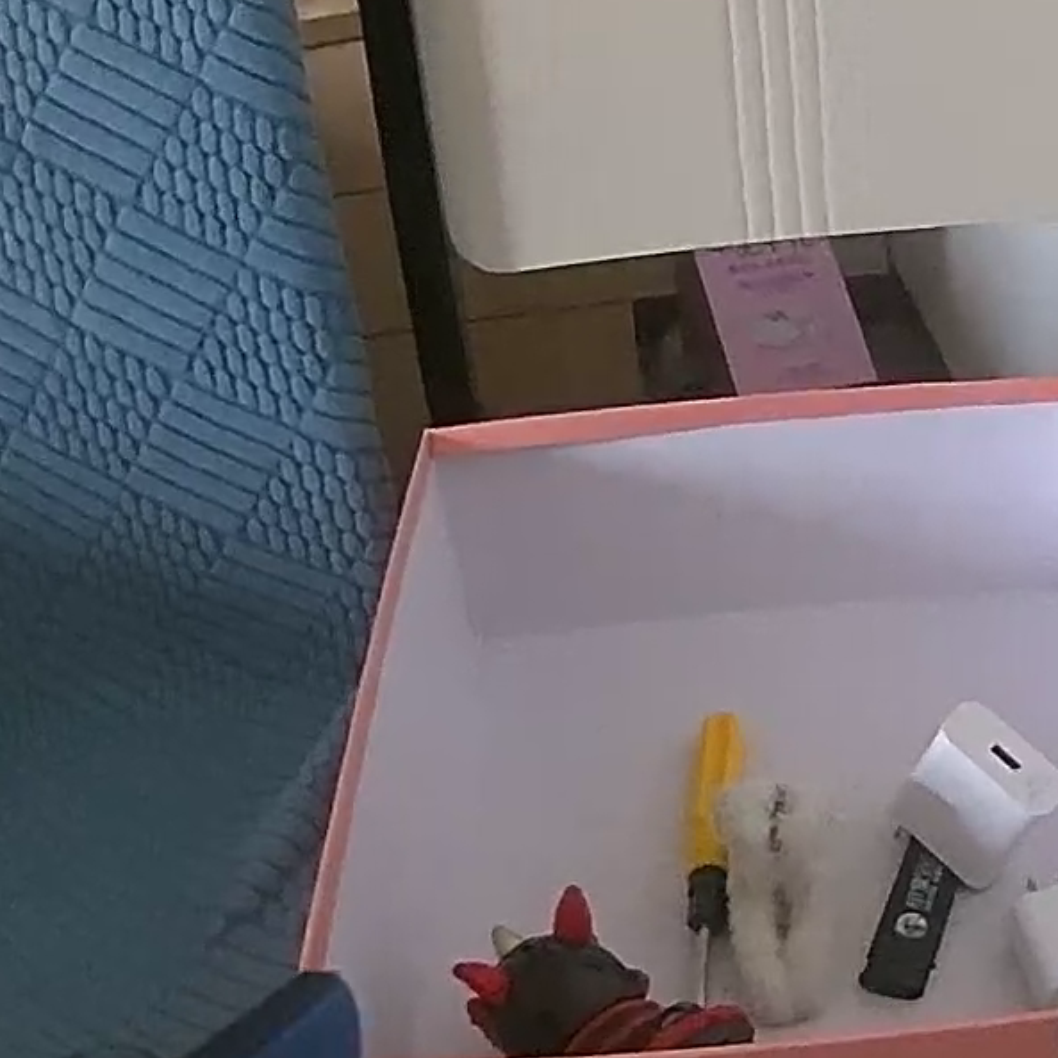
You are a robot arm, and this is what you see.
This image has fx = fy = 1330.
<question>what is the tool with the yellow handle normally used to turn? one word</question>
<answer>screws</answer>
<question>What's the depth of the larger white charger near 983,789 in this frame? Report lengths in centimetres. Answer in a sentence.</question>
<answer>The estimated depth of the larger white charger near 983,789 from the camera is 47.6 centimetres.</answer>
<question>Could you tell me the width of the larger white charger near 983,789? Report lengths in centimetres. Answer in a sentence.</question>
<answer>The breadth of the larger white charger near 983,789 is about 4.7 centimetres.</answer>
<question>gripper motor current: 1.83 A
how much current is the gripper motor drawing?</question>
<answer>1.83 A</answer>
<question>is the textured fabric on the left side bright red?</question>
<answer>no, it's blue</answer>
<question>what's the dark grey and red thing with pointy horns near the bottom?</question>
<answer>a small horned toy figure</answer>
